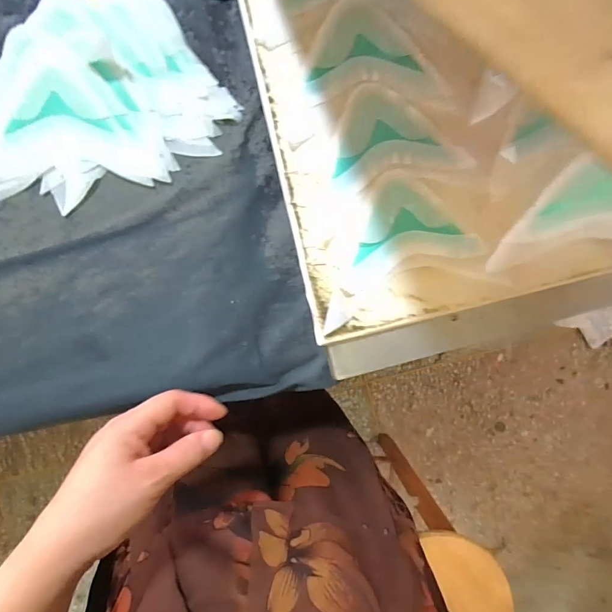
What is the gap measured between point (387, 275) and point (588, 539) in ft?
5.289

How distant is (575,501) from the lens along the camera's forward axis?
1.407m

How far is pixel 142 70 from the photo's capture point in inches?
17.04

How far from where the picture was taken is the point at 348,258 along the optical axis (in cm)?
36.8

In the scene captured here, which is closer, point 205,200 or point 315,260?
point 315,260

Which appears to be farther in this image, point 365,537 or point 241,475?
point 241,475

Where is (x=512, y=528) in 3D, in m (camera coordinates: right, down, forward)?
(0.695, 0.753, 1.362)

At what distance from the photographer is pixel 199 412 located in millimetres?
314

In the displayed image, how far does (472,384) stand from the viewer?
134.6 cm

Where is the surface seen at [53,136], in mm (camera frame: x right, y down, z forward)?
(-266, -178, 423)

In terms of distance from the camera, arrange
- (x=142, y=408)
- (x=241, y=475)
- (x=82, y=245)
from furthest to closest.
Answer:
(x=241, y=475) → (x=82, y=245) → (x=142, y=408)

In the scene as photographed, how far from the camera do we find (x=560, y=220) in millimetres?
398

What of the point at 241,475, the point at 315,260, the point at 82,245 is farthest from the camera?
the point at 241,475

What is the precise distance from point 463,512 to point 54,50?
5.008 ft

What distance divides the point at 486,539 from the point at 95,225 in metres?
1.516

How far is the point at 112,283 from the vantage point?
0.441m

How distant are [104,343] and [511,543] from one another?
4.939 feet

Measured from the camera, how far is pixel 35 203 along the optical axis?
43.1 centimetres

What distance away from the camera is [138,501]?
0.251 m

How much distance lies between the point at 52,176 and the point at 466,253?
43.5 centimetres

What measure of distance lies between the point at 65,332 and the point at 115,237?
11.7 centimetres

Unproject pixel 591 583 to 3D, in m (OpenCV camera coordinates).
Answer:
(0.988, 0.964, 1.405)

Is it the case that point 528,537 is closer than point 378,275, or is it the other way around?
point 378,275
